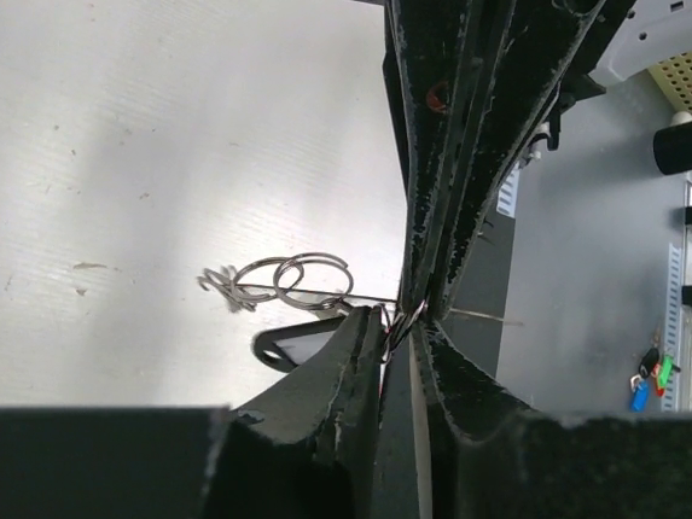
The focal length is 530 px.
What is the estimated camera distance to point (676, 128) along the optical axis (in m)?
0.698

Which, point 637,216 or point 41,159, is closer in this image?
point 41,159

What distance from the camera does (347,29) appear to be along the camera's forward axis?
1.479 ft

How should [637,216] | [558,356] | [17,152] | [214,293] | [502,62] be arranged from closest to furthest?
[502,62] → [17,152] → [214,293] → [558,356] → [637,216]

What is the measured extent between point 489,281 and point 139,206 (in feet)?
1.066

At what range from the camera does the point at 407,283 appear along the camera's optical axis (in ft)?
0.418

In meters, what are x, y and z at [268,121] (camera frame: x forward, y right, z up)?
(0.407, -0.058, 0.106)

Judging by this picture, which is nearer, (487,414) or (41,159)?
(487,414)

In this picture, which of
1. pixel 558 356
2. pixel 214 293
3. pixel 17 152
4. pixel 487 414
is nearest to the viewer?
pixel 487 414

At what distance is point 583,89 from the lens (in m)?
0.428

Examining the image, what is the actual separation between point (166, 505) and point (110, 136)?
35.9cm

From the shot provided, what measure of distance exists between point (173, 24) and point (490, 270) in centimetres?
34.9

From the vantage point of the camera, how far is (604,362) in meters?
0.609

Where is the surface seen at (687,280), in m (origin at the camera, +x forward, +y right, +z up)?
(0.738, 0.515, -0.032)

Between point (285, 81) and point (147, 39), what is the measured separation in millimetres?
101

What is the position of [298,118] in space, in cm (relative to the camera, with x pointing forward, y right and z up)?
(42.0, -3.6, 11.2)

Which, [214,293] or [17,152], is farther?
[214,293]

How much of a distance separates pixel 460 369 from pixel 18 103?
13.16 inches

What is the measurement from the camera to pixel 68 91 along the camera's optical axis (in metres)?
0.340

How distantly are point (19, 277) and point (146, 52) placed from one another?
16.5 centimetres

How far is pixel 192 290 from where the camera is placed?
36.8 cm

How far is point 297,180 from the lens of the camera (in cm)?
41.5

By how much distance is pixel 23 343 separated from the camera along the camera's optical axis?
1.043 ft
